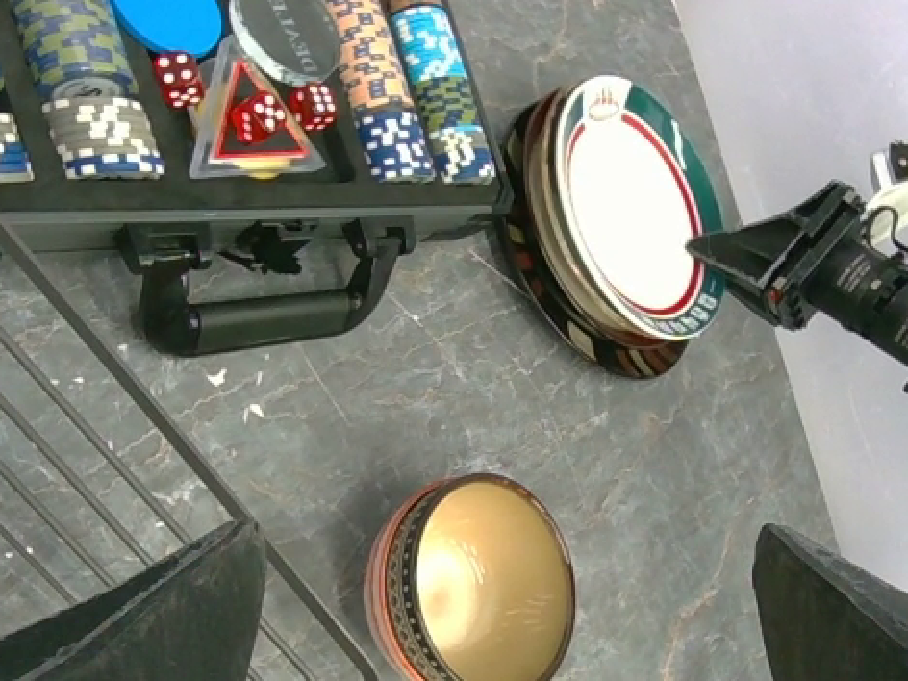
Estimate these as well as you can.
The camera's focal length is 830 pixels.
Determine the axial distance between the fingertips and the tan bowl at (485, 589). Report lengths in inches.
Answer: Approx. 5.8 in.
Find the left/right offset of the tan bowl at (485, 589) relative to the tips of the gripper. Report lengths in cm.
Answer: For the tan bowl at (485, 589): 1.8 cm to the left.
